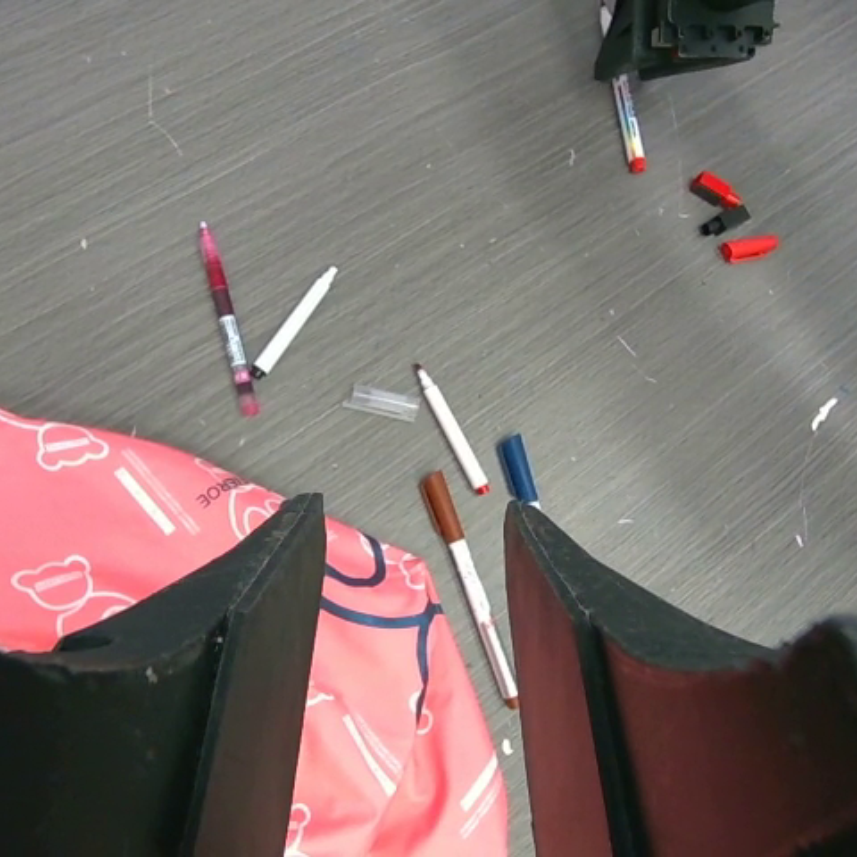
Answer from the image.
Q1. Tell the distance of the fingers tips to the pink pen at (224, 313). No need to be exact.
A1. About 29 cm from the pink pen at (224, 313).

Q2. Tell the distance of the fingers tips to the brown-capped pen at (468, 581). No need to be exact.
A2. About 26 cm from the brown-capped pen at (468, 581).

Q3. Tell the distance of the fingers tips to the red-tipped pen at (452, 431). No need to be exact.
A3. About 27 cm from the red-tipped pen at (452, 431).

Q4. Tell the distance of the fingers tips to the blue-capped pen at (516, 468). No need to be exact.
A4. About 28 cm from the blue-capped pen at (516, 468).

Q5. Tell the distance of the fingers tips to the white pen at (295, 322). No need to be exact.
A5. About 28 cm from the white pen at (295, 322).

